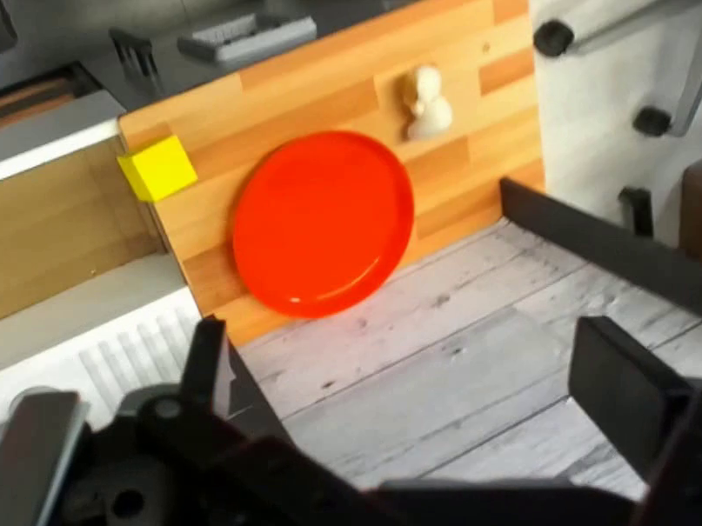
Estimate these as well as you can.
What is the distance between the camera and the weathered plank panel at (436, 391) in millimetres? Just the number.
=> 506
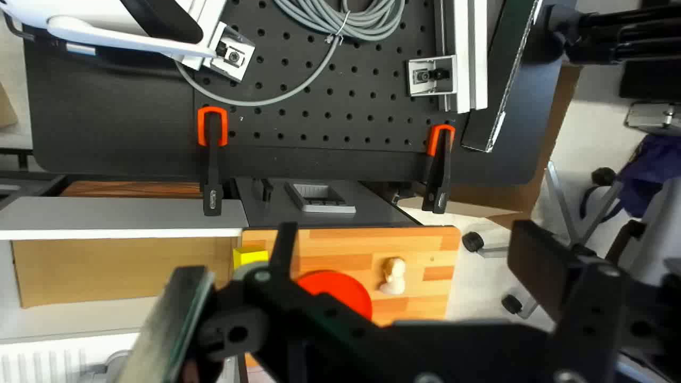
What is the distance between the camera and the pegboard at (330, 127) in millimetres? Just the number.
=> 508
